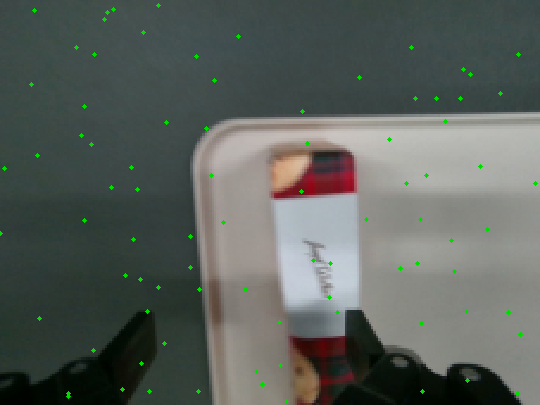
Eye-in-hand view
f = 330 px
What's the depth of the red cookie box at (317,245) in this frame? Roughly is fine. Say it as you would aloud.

seventeen centimetres

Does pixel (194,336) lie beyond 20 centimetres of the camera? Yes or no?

yes

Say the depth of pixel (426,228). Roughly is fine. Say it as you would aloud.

twenty-three centimetres

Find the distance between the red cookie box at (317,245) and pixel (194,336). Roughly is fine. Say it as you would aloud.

fifteen centimetres

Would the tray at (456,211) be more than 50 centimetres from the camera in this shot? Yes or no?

no

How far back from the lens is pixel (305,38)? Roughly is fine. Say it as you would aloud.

twenty centimetres

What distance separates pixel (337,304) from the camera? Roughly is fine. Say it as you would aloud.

eighteen centimetres

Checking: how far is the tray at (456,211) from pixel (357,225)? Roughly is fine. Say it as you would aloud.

eleven centimetres

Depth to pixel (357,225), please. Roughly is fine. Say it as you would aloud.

seventeen centimetres

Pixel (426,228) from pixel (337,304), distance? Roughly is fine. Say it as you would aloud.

ten centimetres

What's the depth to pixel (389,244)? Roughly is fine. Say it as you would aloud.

twenty-four centimetres

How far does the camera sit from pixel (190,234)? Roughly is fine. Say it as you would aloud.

twenty-four centimetres

